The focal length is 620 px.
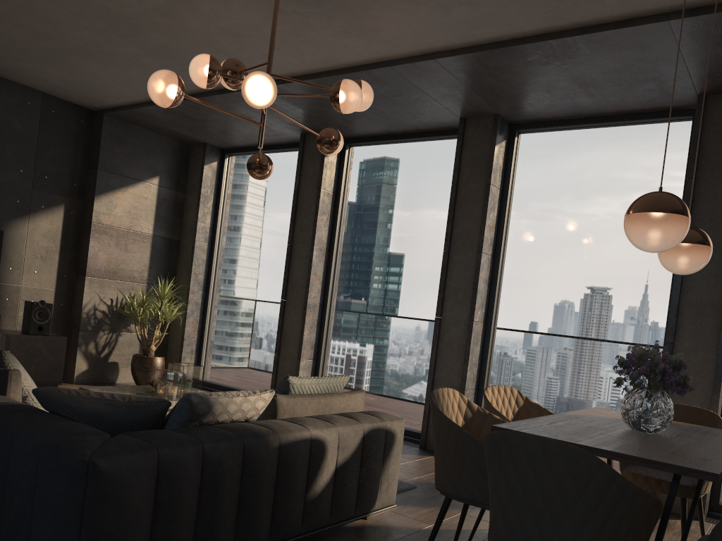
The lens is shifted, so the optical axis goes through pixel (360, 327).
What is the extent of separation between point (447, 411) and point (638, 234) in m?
1.13

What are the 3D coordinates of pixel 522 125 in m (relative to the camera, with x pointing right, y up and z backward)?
(1.43, 1.79, -5.52)

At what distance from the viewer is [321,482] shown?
2.93 metres

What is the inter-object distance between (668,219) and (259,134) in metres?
2.36

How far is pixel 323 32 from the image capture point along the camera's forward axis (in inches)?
170

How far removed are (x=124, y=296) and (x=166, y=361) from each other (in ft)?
3.58

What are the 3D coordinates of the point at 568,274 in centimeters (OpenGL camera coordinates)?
(175, 45, -525)

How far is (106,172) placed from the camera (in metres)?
6.95

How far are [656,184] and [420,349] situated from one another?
8.13 ft

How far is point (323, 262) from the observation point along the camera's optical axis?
21.8ft

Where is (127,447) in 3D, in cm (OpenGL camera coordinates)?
(-80, -41, -214)

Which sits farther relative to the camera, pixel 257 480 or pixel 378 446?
pixel 378 446

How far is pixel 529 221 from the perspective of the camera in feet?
18.0

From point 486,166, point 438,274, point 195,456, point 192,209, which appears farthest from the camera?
point 192,209

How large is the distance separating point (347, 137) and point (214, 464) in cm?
498

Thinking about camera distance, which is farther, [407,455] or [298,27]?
[407,455]

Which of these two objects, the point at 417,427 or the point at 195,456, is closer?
the point at 195,456

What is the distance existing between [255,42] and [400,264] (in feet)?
8.15

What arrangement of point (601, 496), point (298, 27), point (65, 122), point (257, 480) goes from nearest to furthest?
1. point (601, 496)
2. point (257, 480)
3. point (298, 27)
4. point (65, 122)

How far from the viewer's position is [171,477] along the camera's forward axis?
2.23 m

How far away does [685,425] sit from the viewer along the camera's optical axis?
3.21m

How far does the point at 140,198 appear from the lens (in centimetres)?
733

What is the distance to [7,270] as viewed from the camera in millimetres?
6400
